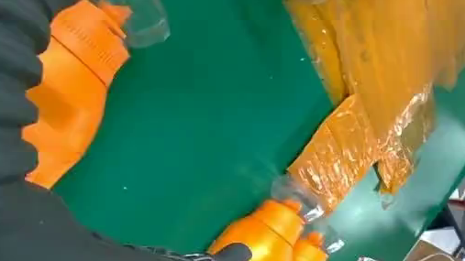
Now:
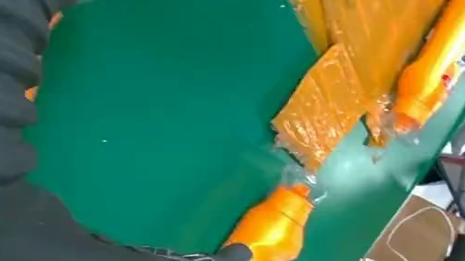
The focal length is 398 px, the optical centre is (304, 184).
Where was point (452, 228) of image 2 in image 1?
out of view
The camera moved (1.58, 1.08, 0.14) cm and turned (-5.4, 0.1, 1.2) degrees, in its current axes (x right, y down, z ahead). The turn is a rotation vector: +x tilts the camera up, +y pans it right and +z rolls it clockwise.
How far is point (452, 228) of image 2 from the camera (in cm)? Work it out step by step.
In image 1: out of view, so can't triangulate
Depth by eye ≈ 80.2 cm
